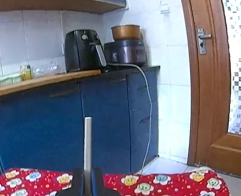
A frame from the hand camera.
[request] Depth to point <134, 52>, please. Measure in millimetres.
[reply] 1385 millimetres
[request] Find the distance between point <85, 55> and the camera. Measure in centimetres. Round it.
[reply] 119 centimetres
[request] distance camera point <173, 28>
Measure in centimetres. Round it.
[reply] 136 centimetres
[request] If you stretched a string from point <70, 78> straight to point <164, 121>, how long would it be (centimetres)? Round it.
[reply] 96 centimetres
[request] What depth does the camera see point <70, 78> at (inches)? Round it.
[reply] 34 inches
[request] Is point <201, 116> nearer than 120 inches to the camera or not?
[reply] yes
